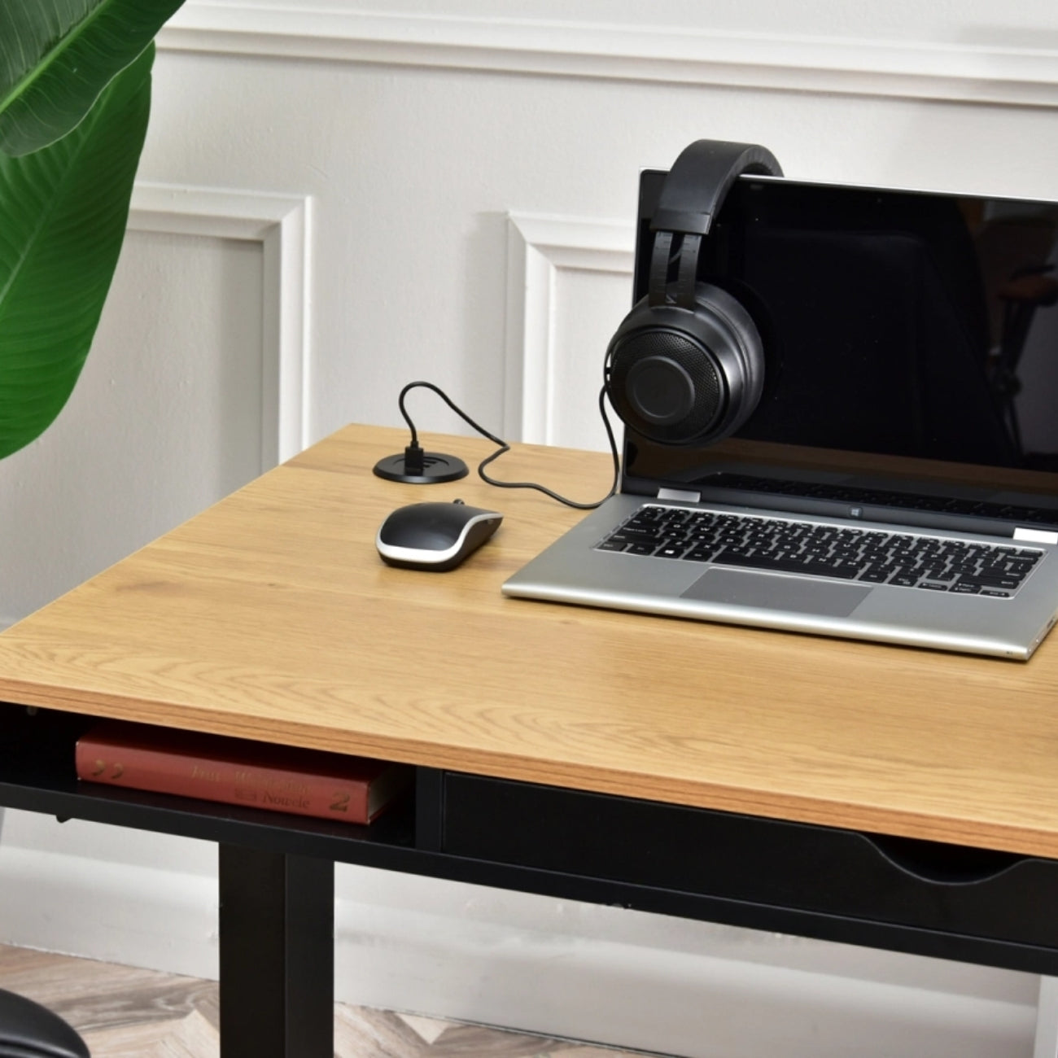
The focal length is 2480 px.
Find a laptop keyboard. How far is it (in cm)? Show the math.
Pixel: (824, 551)
Edges: (614, 529), (1030, 570)
Size in pixels = √((1030 − 614)² + (570 − 529)²) = 418 px
Actual size ≈ 26.8 cm
Depth = focal length × actual size ÷ size in pixels = 2480 × 26.8 ÷ 418 = 159.0 cm
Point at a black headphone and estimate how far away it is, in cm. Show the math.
Pixel: (688, 316)
Edges: (674, 443), (710, 140)
Size in pixels = √((710 − 674)² + (443 − 140)²) = 305 px
Actual size ≈ 19.6 cm
Depth = focal length × actual size ÷ size in pixels = 2480 × 19.6 ÷ 305 = 159.4 cm
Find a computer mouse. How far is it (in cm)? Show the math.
Pixel: (434, 535)
Edges: (374, 545), (503, 519)
Size in pixels = √((503 − 374)² + (545 − 519)²) = 132 px
Actual size ≈ 8.3 cm
Depth = focal length × actual size ÷ size in pixels = 2480 × 8.3 ÷ 132 = 155.9 cm
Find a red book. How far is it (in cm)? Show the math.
Pixel: (238, 772)
Edges: (76, 750), (400, 792)
Size in pixels = √((400 − 76)² + (792 − 750)²) = 327 px
Actual size ≈ 18.4 cm
Depth = focal length × actual size ÷ size in pixels = 2480 × 18.4 ÷ 327 = 139.5 cm
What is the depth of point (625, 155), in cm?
203.9
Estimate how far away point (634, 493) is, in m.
1.72
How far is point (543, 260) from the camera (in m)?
2.08
